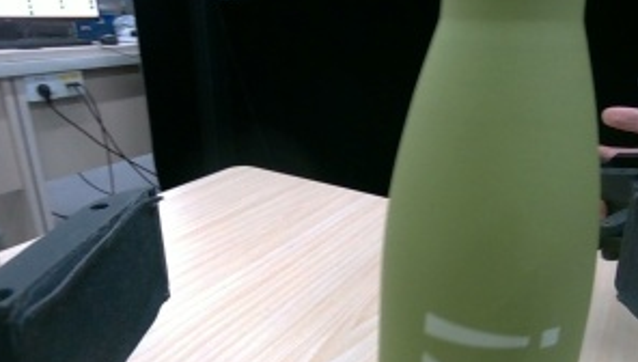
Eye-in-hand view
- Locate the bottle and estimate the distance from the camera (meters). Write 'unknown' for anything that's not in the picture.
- column 490, row 188, 0.10 meters
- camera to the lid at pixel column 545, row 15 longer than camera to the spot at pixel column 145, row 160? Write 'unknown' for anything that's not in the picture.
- unknown
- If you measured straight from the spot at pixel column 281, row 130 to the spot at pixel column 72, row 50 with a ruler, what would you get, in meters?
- 0.80 meters
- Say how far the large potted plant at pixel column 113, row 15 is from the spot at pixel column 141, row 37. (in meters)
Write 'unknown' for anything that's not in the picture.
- unknown
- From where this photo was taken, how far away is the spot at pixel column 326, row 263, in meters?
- 0.43 meters
